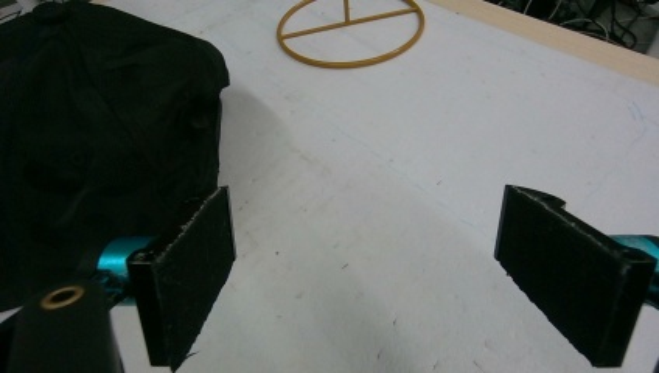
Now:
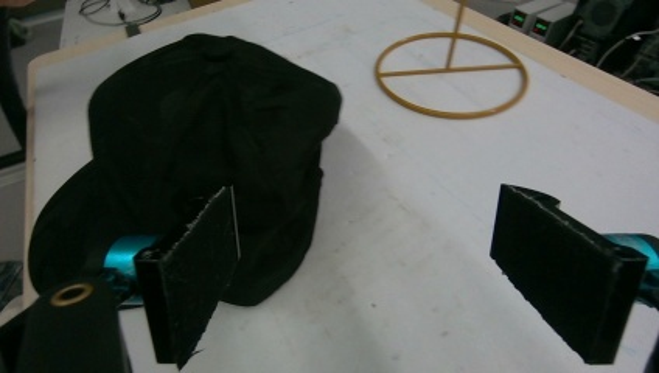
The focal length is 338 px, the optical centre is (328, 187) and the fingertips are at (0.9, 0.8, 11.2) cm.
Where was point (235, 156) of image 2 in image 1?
[85, 119]
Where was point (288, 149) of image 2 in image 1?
[147, 106]
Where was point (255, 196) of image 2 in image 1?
[115, 157]
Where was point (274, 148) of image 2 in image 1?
[129, 106]
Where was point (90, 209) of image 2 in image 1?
out of view
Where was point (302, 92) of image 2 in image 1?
[161, 49]
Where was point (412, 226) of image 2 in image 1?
[314, 173]
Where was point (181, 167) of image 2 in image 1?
[25, 138]
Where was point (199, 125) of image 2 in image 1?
[39, 91]
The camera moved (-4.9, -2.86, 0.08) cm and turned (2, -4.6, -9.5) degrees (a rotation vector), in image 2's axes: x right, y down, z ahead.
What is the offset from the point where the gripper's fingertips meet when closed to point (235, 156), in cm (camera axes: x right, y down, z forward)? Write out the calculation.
Match in image 1: (85, 119)
Lens distortion: small
Corrected for the turn = (85, 119) rotated by (-2, 4.6, 9.5) degrees = (138, 100)
Shift in x = 138 - 235 = -97 px
Pixels from centre = 138 - 328 = -190 px
Depth = (focal length * move right - pixels from centre * move ahead) / shift = (338 * (-4.9) - (-190) * 0.08) / (-97) = (-1656.2 - (-15.2)) / (-97) = -1641 / (-97) = 16.9 cm
Right of the camera = (x - centre x) * depth / focal length = (235 - 328) * 16.9 / 338 = -4.6 cm
Down from the camera = (y - centre y) * depth / focal length = (156 - 187) * 16.9 / 338 = -1.5 cm
From the fingertips = (right, down, depth) - fingertips = (-4.6, -1.5, 16.9) - (0.9, 0.8, 11.2) = (-5.5, -2.3, 5.7) cm
Would the fingertips close on that exact spot? no
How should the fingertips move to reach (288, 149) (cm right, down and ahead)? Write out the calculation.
Match in image 1: (147, 106)
Lens distortion: small
Corrected for the turn = (147, 106) rotated by (-2, 4.6, 9.5) degrees = (196, 96)
Shift in x = 196 - 288 = -92 px
Pixels from centre = 196 - 328 = -132 px
Depth = (focal length * move right - pixels from centre * move ahead) / shift = (338 * (-4.9) - (-132) * 0.08) / (-92) = (-1656.2 - (-10.56)) / (-92) = -1645.64 / (-92) = 17.9 cm
Right of the camera = (x - centre x) * depth / focal length = (288 - 328) * 17.9 / 338 = -2.1 cm
Down from the camera = (y - centre y) * depth / focal length = (149 - 187) * 17.9 / 338 = -2.0 cm
From the fingertips = (right, down, depth) - fingertips = (-2.1, -2.0, 17.9) - (0.9, 0.8, 11.2) = (-3.0, -2.8, 6.7) cm
Would the fingertips close on that exact spot? no
